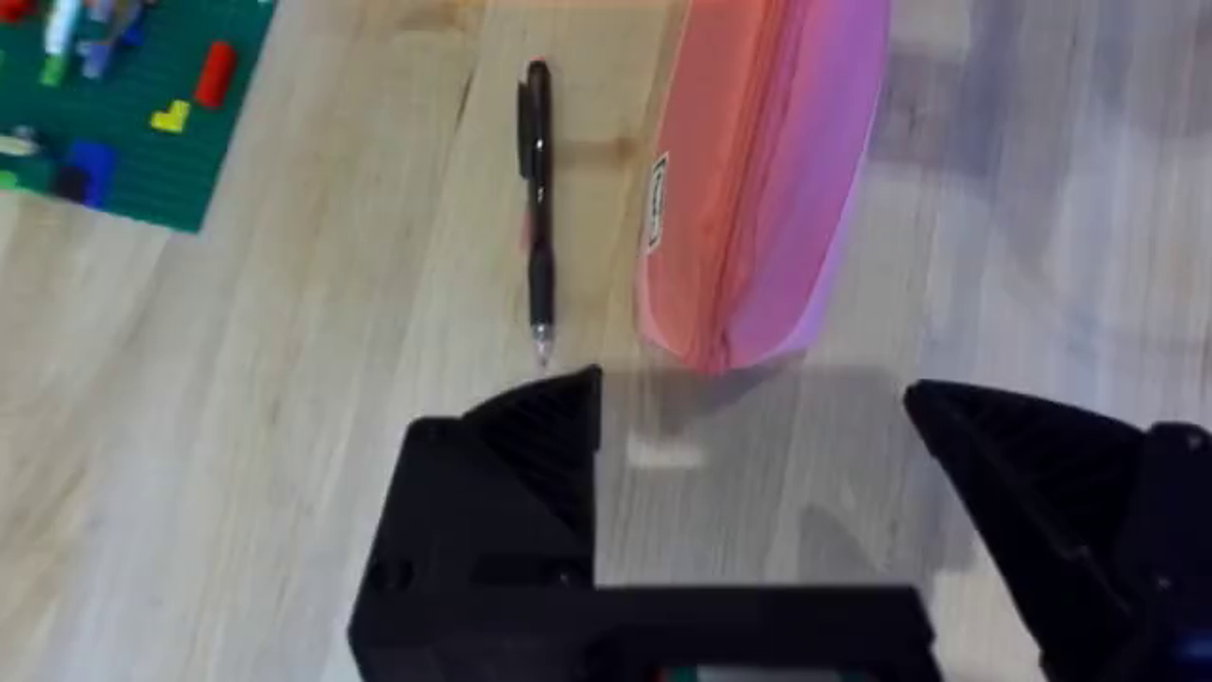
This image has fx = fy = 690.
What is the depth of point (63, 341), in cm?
35.0
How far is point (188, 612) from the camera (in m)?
0.32
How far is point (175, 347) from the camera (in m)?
0.34
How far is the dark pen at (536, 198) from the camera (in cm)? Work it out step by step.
True size: about 14.4 cm
Edge pixels: (532, 63), (541, 362)
Size in pixels = sqrt((541 - 532)^2 + (362 - 63)^2) = 299 px
Distance from the camera = focal length * true size / size in pixels = 690 * 14.4 / 299 = 33.2 cm
